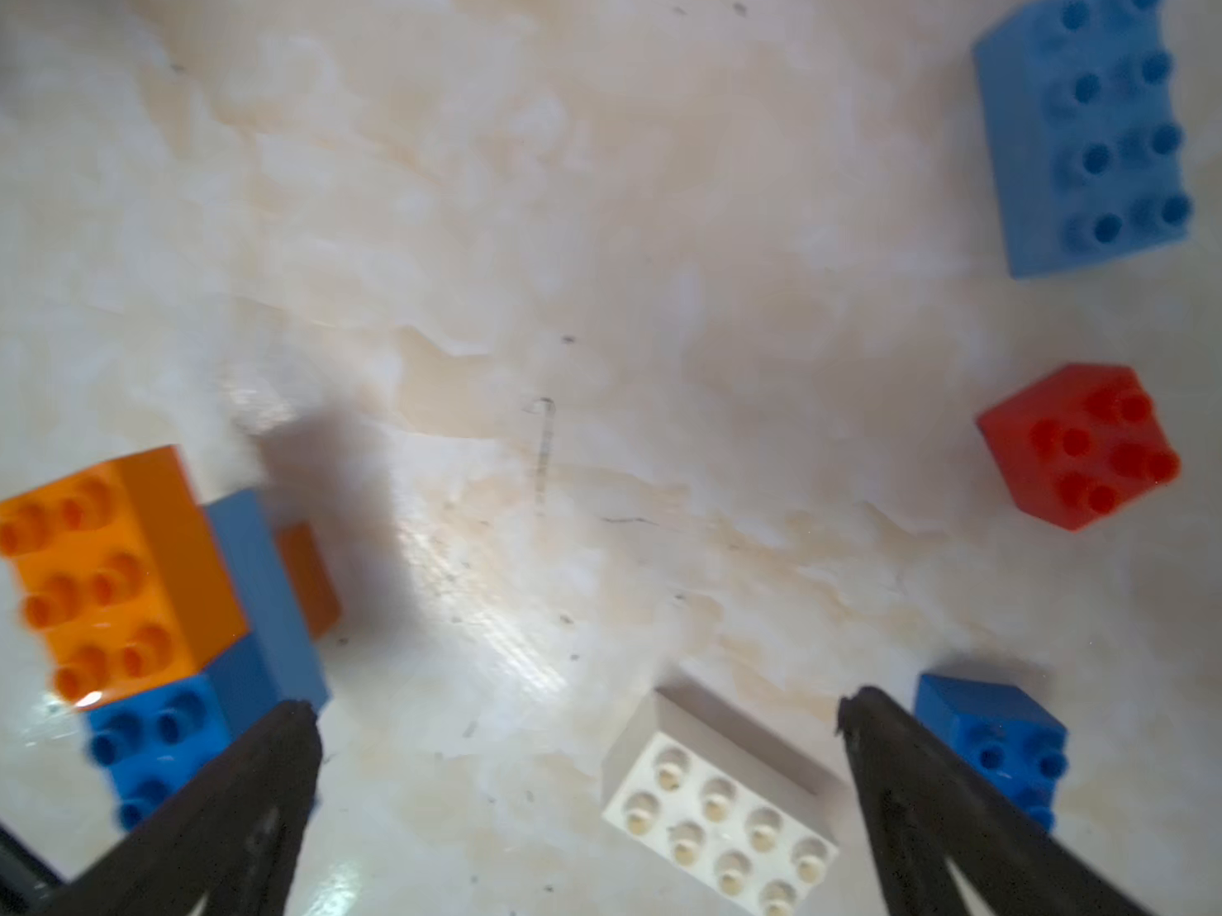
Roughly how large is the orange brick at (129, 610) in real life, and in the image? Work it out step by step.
Real size ~ 4.7 cm
Opposite edges: (76, 474), (159, 686)
Size in the image = sqrt((159 - 76)**2 + (686 - 474)**2) = 228 px
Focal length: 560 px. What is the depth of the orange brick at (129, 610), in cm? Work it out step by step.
Depth = focal length * real size / size in the image = 560 * 4.7 / 228 = 11.5 cm
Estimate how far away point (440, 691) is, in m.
0.183
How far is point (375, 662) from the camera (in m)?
0.183
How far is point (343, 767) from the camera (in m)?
0.187
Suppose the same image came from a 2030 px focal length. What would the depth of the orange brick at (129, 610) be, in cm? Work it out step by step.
Depth = focal length * real size / size in the image = 2030 * 4.7 / 228 = 41.8 cm
